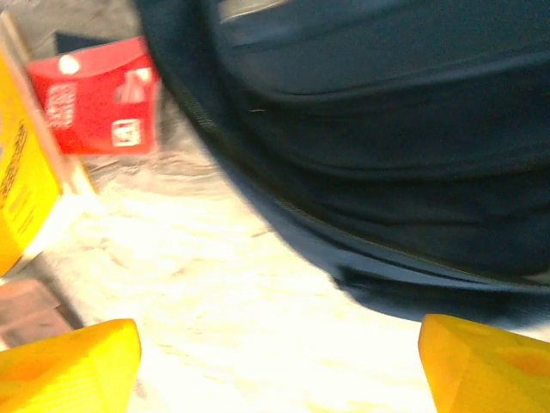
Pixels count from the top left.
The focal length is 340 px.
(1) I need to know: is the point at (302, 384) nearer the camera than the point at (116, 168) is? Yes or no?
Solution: yes
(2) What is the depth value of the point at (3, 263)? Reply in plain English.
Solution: The point at (3, 263) sits 30.7 centimetres from the camera.
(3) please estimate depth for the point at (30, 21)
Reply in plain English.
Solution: The estimated depth of the point at (30, 21) from the camera is 30.5 centimetres.
